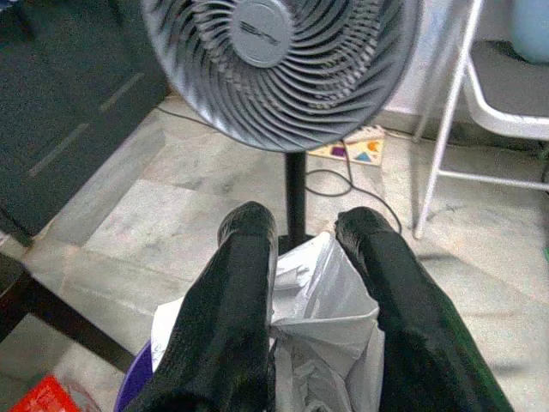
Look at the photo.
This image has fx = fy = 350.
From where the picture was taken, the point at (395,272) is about 2.7 inches away.
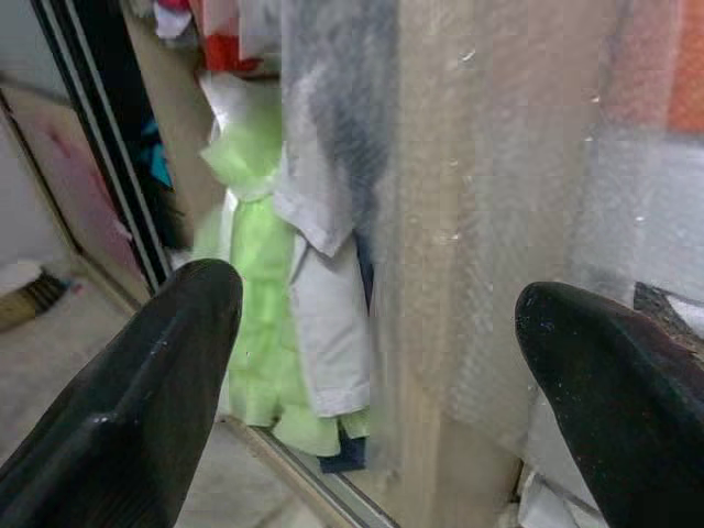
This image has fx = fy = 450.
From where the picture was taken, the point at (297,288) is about 17.2 inches away.
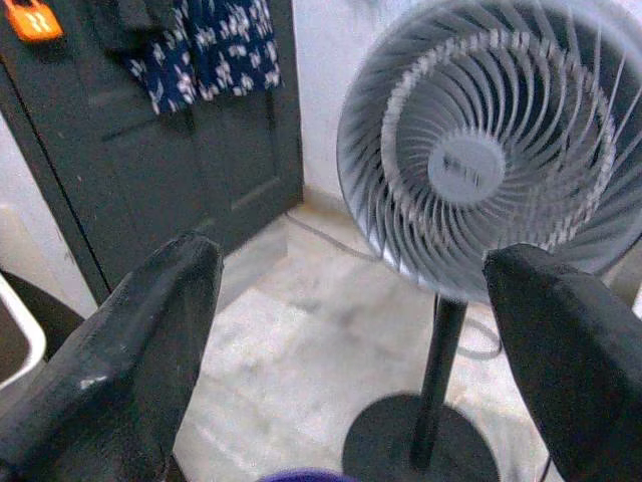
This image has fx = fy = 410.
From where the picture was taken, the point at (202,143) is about 42.6 inches away.
